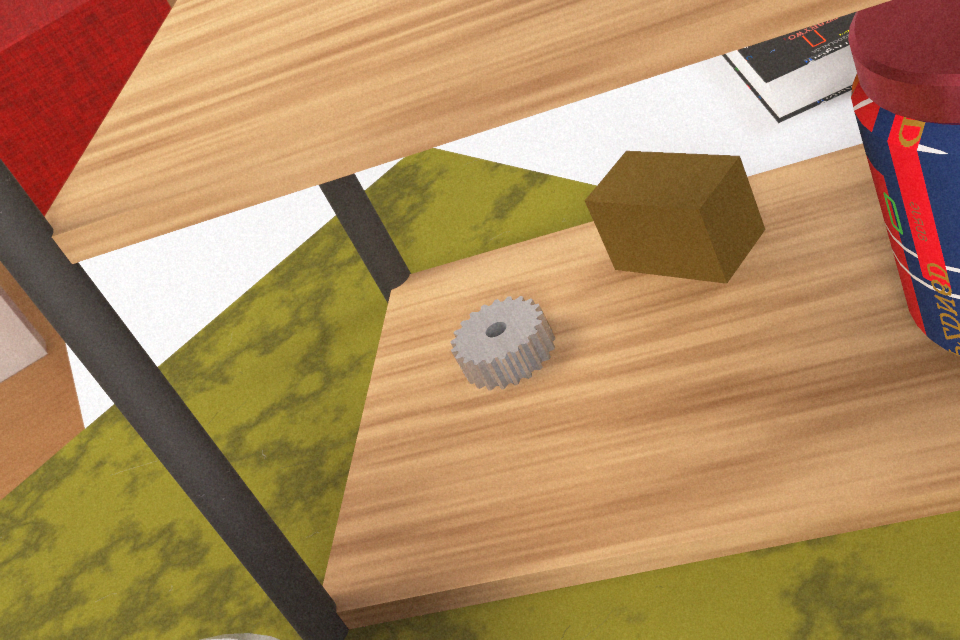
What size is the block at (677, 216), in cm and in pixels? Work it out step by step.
True span ≈ 6.1 cm
Opposite edges: (590, 213), (761, 220)
Span in pixels = √((761 - 590)² + (220 - 213)²) = 171 px
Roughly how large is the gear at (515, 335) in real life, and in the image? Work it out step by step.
True span ≈ 3.4 cm
Opposite edges: (460, 366), (546, 319)
Span in pixels = √((546 - 460)² + (366 - 319)²) = 98 px
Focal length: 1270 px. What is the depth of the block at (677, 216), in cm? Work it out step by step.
Distance = focal length · true span / span in pixels = 1270 · 6.1 / 171 = 45.3 cm
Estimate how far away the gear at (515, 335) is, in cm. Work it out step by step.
Distance = focal length · true span / span in pixels = 1270 · 3.4 / 98 = 44.1 cm
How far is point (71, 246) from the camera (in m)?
0.314
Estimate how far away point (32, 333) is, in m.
2.693
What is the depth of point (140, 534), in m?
0.486
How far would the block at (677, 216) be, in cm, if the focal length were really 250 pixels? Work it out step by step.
Distance = focal length · true span / span in pixels = 250 · 6.1 / 171 = 8.9 cm
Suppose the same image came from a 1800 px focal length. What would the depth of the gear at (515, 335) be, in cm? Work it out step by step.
Distance = focal length · true span / span in pixels = 1800 · 3.4 / 98 = 62.4 cm
